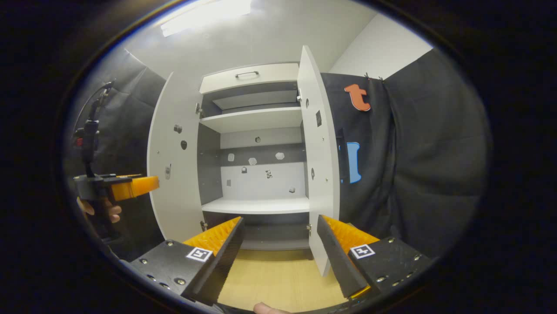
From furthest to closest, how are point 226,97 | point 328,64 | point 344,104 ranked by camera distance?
1. point 328,64
2. point 344,104
3. point 226,97

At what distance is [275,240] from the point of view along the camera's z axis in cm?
60.9

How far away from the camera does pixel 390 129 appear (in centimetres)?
77.4

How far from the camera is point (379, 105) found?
0.799 metres

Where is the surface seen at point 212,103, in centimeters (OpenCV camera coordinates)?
(-39.8, -38.1, 69.3)

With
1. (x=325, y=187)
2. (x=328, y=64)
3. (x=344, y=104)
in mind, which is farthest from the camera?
(x=328, y=64)

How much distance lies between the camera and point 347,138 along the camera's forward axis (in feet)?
2.848

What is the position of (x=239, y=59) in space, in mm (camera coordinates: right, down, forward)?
(-587, -1671, 1478)

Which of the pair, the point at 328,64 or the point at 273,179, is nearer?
the point at 273,179

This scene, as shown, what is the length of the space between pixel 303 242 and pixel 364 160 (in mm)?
708

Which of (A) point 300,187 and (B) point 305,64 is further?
(A) point 300,187

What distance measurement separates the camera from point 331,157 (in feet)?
0.850

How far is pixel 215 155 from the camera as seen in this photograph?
77.2 cm

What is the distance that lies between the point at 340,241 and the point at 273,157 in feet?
2.469

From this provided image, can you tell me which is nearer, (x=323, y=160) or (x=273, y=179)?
(x=323, y=160)

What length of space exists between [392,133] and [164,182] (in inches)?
52.46

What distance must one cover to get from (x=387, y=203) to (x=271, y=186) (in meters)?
0.911

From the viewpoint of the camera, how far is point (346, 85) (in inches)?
34.56

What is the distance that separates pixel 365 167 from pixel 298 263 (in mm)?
799

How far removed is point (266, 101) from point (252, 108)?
116 mm

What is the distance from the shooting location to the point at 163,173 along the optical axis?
34.8 cm

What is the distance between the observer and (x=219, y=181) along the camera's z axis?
2.610 ft

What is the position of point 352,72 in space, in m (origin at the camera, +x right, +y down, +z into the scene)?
(0.986, -1.348, 1.327)
